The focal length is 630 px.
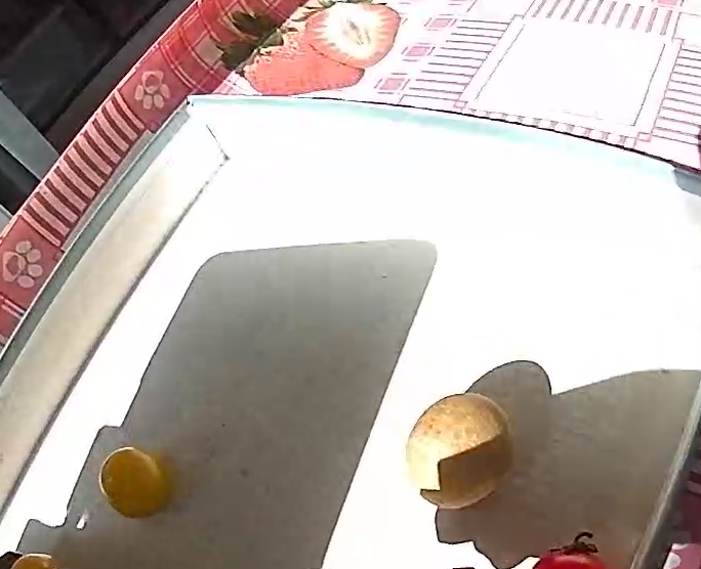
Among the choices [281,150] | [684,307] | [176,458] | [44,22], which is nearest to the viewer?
[684,307]

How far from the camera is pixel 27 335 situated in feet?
0.676

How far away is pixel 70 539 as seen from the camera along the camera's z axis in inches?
7.26

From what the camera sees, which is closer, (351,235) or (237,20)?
(351,235)

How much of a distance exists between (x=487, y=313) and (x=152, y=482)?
109 millimetres

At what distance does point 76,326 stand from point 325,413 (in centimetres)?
11.0

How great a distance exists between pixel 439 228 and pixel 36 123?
1720mm

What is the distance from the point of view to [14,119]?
1.189 meters

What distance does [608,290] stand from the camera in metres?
0.170

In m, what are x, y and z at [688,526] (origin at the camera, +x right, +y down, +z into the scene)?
(0.083, 0.055, 0.129)

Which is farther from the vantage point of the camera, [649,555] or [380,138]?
[380,138]

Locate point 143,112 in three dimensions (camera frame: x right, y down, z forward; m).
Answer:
(-0.089, -0.079, 0.261)

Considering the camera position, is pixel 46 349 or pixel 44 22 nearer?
pixel 46 349

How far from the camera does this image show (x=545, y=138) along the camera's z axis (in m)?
0.171

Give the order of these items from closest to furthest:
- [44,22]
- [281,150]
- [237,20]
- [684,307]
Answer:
[684,307]
[281,150]
[237,20]
[44,22]

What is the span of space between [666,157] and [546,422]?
4.29 inches

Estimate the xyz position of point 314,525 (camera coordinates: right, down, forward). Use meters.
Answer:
(-0.010, 0.064, 0.159)

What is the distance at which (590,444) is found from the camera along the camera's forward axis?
0.147 meters

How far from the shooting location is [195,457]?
0.185 metres

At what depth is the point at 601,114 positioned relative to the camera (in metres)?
0.218

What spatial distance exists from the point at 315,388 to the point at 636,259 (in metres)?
0.103

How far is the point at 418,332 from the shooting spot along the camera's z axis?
183 mm

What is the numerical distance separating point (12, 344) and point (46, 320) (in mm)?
16
